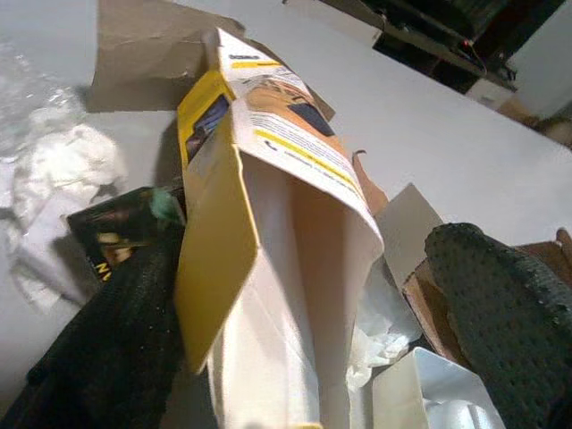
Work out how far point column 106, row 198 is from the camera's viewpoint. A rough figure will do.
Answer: approximately 16 cm
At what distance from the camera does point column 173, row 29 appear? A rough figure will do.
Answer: approximately 19 cm
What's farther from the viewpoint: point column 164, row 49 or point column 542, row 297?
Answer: point column 164, row 49
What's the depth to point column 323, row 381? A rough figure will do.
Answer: approximately 11 cm
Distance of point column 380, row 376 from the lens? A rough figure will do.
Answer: approximately 16 cm
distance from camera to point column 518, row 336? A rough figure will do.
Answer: approximately 7 cm
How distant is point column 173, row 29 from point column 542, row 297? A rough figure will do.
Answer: approximately 20 cm
